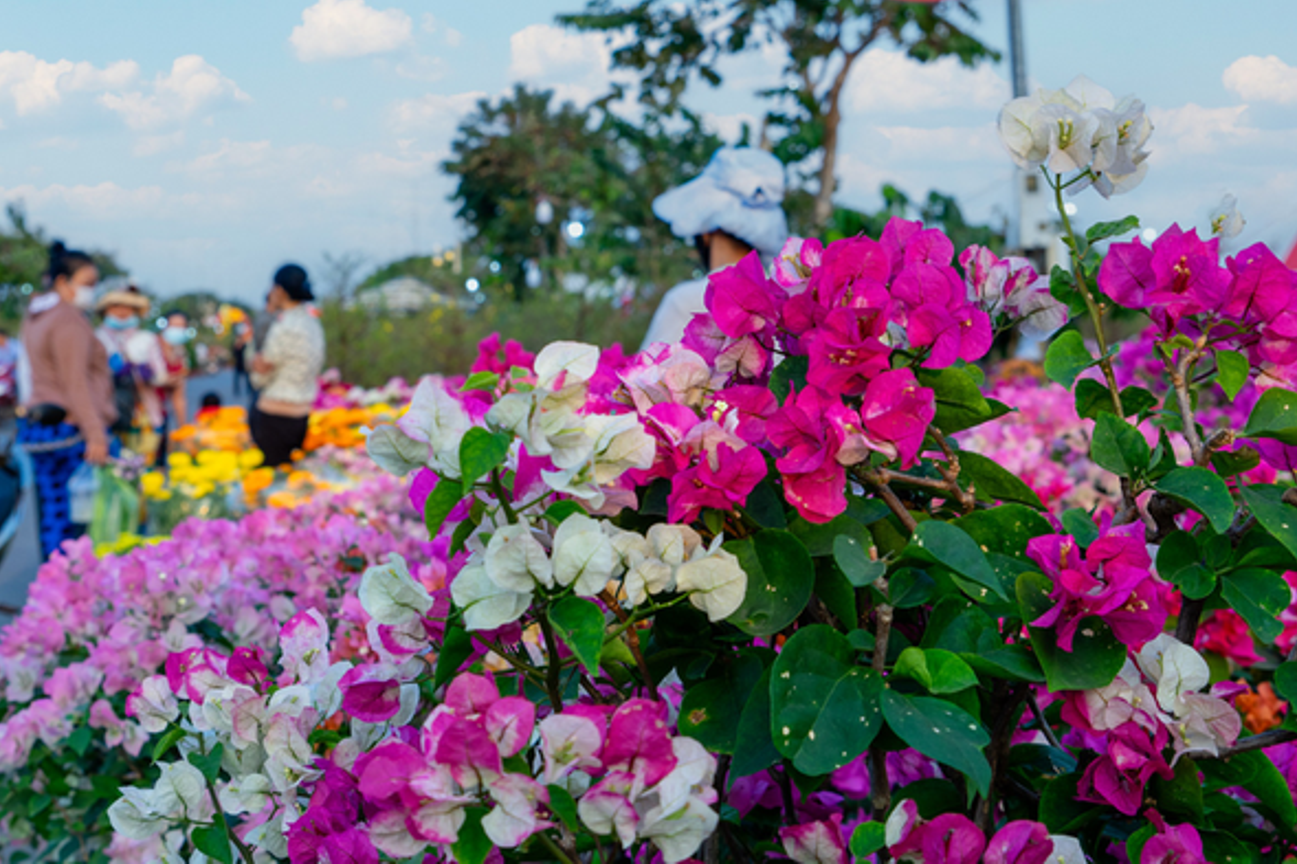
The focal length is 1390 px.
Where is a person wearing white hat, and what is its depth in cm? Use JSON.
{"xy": [719, 227], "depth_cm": 316.9}
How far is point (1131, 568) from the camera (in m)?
1.53
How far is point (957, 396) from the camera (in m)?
1.62
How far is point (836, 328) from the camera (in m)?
1.59
